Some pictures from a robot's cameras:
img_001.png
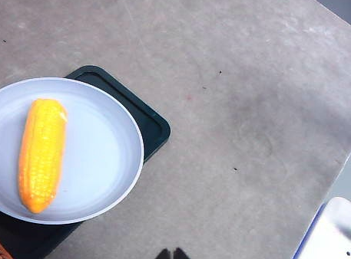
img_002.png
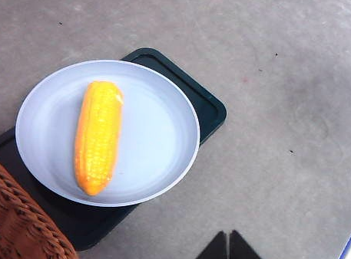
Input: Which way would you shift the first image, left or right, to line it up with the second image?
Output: Right
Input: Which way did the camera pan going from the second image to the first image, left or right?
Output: Right
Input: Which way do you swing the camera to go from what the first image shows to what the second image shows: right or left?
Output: Left
